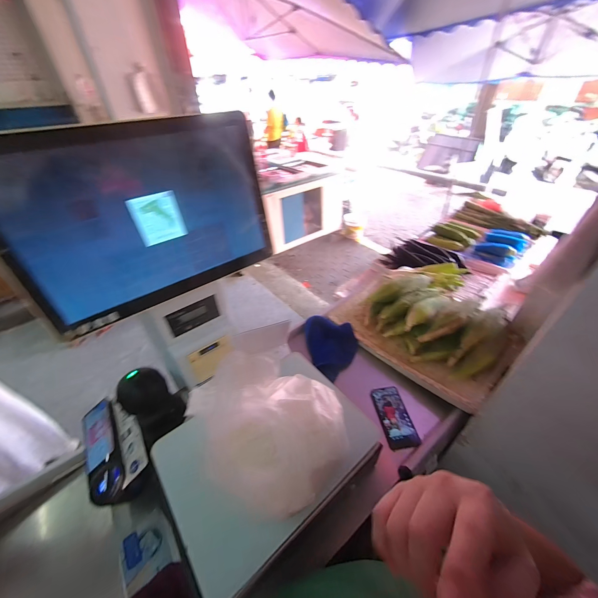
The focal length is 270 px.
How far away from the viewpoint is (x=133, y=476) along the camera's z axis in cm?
53.8

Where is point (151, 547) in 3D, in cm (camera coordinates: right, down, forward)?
(-29.4, 49.7, 53.1)

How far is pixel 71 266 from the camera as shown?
0.359m

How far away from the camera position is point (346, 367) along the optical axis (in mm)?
854

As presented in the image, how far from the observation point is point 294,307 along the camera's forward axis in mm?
2609

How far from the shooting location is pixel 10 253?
315 mm

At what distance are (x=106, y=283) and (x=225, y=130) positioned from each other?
0.952 ft

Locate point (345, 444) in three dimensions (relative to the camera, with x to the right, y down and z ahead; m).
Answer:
(0.076, 0.237, 0.434)

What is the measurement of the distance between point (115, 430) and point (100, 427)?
0.193 feet

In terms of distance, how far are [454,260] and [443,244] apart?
1.394ft

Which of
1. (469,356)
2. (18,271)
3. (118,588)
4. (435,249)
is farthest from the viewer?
(435,249)

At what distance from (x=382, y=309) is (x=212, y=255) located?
25.92 inches

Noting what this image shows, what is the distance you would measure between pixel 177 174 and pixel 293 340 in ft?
2.227

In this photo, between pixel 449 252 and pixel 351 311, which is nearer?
pixel 351 311

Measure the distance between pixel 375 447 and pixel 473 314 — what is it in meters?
0.565

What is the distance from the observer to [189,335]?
544mm

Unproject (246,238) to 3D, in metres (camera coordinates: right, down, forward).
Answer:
(-0.099, -0.114, 0.500)

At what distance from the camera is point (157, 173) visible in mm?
391

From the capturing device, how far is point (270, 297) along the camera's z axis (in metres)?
2.545

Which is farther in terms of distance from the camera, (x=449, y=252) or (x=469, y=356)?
(x=449, y=252)

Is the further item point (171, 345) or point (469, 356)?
point (469, 356)

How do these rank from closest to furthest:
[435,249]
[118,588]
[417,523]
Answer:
[417,523] → [118,588] → [435,249]

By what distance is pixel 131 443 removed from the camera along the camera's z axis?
1.919 ft
